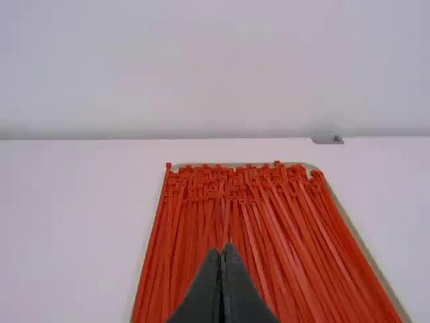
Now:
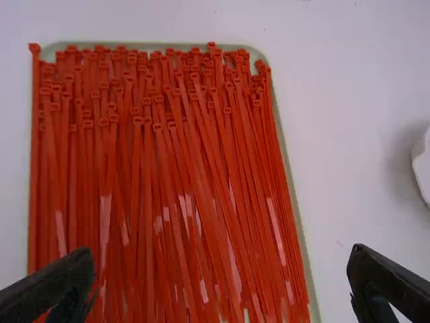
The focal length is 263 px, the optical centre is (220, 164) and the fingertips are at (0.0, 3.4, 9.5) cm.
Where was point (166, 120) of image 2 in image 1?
[248, 199]
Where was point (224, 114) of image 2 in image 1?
[291, 196]
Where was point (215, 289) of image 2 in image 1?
out of view
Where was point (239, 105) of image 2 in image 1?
[302, 190]
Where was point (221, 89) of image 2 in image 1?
[287, 184]
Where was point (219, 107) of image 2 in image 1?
[286, 192]
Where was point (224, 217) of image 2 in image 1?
[298, 255]
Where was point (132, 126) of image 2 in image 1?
[224, 201]
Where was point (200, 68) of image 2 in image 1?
[270, 174]
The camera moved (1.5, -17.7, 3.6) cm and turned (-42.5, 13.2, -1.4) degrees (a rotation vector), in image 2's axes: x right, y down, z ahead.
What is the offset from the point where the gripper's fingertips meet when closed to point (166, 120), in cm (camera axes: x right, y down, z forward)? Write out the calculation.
Same point in image 1: (248, 199)
Lens distortion: small
With the camera's turn undone = (248, 199) rotated by (42.5, -13.2, 1.4) degrees = (185, -21)
Disparity in y = -21 − 120 = -141 px
Pixels from centre = -21 − 164 = -185 px
Depth = (focal length × move down − pixels from centre × move ahead) / disparity = (263 × (-17.7) − (-185) × 3.6) / (-141) = (-4655.1 − (-666)) / (-141) = -3989.1 / (-141) = 28.3 cm
Right of the camera = (x − centre x) × depth / focal length = (166 − 220) × 28.3 / 263 = -5.8 cm
Down from the camera = (y − centre y) × depth / focal length = (120 − 164) × 28.3 / 263 = -4.7 cm
Offset = (right, down, depth) − fingertips = (-5.8, -4.7, 28.3) − (0.0, 3.4, 9.5) = (-5.8, -8.1, 18.8) cm
Would closing now pinch that exact spot? no
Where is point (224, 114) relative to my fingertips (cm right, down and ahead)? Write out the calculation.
Same point in image 1: (291, 196)
Lens distortion: small
With the camera's turn undone = (291, 196) rotated by (42.5, -13.2, 1.4) degrees = (236, -20)
Disparity in y = -20 − 114 = -134 px
Pixels from centre = -20 − 164 = -184 px
Depth = (focal length × move down − pixels from centre × move ahead) / disparity = (263 × (-17.7) − (-184) × 3.6) / (-134) = (-4655.1 − (-662.4)) / (-134) = -3992.7 / (-134) = 29.8 cm
Right of the camera = (x − centre x) × depth / focal length = (224 − 220) × 29.8 / 263 = 0.5 cm
Down from the camera = (y − centre y) × depth / focal length = (114 − 164) × 29.8 / 263 = -5.7 cm
Offset = (right, down, depth) − fingertips = (0.5, -5.7, 29.8) − (0.0, 3.4, 9.5) = (0.5, -9.1, 20.3) cm
Would closing now pinch that exact spot? no
